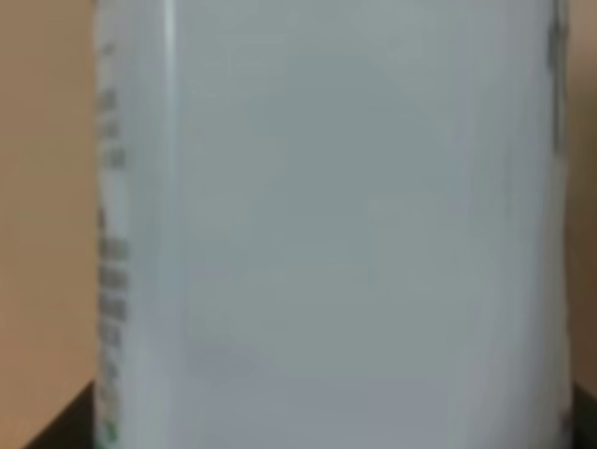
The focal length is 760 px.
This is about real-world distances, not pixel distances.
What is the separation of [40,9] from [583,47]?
0.600 feet

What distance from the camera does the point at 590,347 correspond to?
0.237m

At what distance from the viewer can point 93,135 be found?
25.1cm

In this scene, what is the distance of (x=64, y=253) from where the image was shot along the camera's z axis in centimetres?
24.5

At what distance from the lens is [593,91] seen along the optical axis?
0.824ft

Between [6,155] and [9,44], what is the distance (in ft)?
0.127

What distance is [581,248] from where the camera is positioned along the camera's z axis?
0.242 metres

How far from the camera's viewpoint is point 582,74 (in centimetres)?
25.2

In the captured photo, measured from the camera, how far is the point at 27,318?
9.50 inches

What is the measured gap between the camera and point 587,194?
9.65 inches

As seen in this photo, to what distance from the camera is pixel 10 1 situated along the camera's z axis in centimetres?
26.0

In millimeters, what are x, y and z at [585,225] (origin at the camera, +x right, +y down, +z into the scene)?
(90, 0, 243)

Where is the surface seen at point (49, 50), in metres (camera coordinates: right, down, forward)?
(-0.084, -0.059, 0.257)

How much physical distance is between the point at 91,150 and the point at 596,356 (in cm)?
17.1

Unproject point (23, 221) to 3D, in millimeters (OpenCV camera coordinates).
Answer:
(-89, -1, 247)
